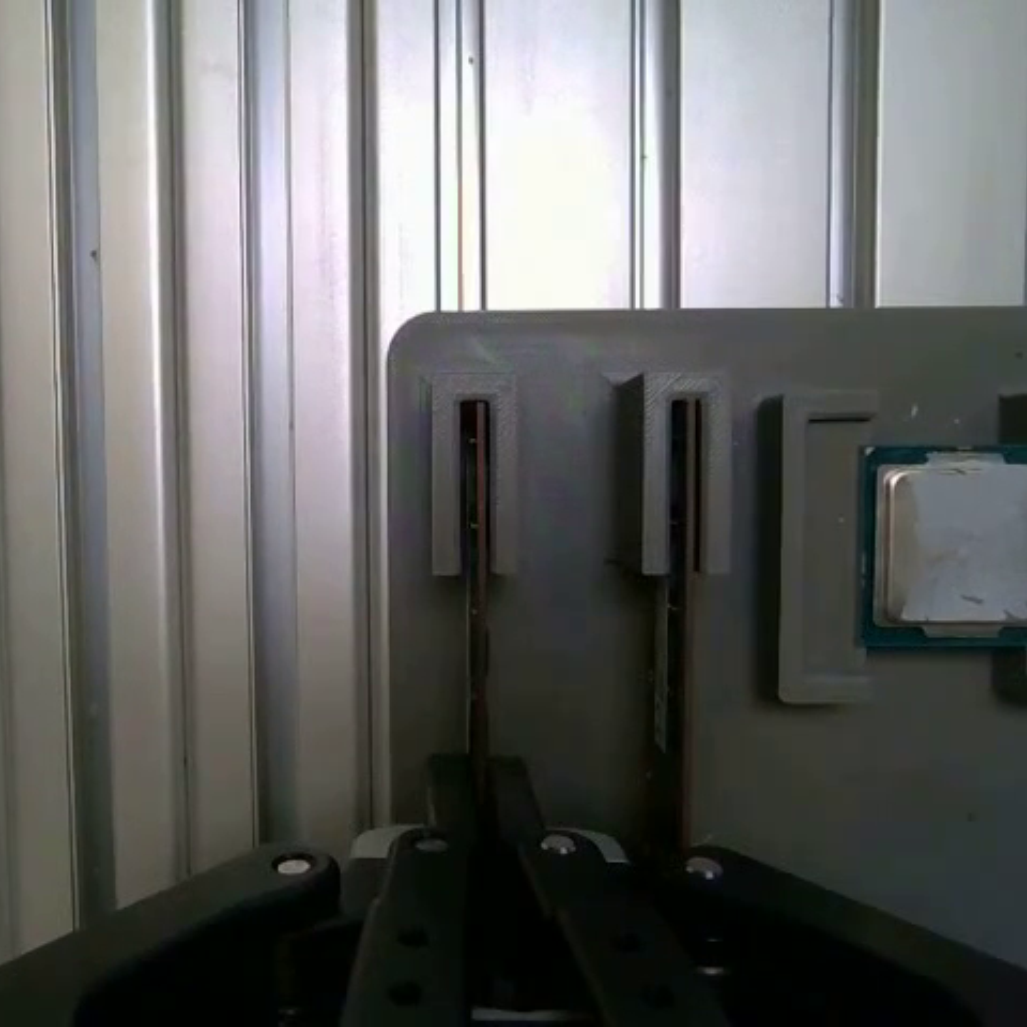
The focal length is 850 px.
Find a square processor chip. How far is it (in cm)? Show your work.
Position in the image: (959, 544)
Opposite edges: (963, 450), (963, 645)
Span in pixels = 645 - 450 = 195 px
True span ≈ 3.6 cm
Distance = focal length * true span / span in pixels = 850 * 3.6 / 195 = 15.7 cm
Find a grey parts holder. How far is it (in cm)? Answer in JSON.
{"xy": [893, 775], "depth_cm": 16.6}
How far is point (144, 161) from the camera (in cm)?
17.2
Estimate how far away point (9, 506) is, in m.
0.18
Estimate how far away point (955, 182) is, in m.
0.17
